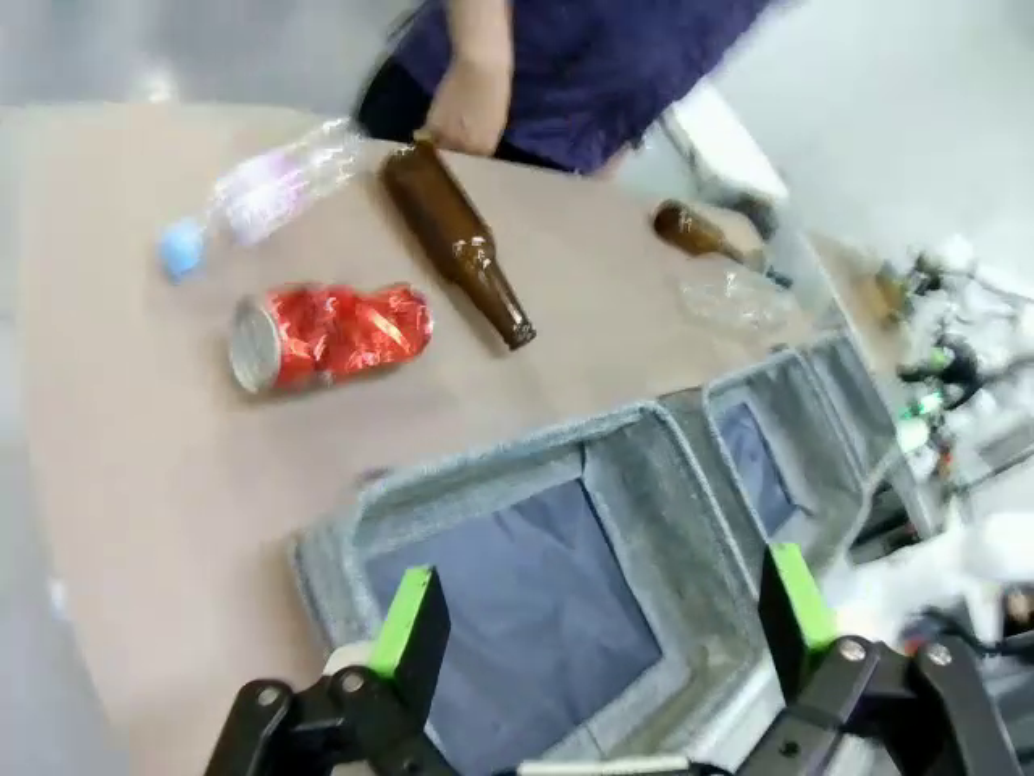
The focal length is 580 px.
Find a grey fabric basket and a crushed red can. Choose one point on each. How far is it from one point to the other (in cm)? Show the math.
Grey fabric basket: pixel (676, 553), depth ~ 44.6 cm
Crushed red can: pixel (299, 335), depth ~ 30.8 cm
Gap across the image ~ 29.0 cm
Depth gap = 44.6 - 30.8 = 13.8 cm
Total distance = sqrt(gap across the image**2 + depth gap**2) = sqrt(29.0**2 + 13.8**2) = 32.1 cm
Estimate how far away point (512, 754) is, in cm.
33.0
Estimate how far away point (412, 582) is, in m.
0.129
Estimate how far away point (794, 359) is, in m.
0.658
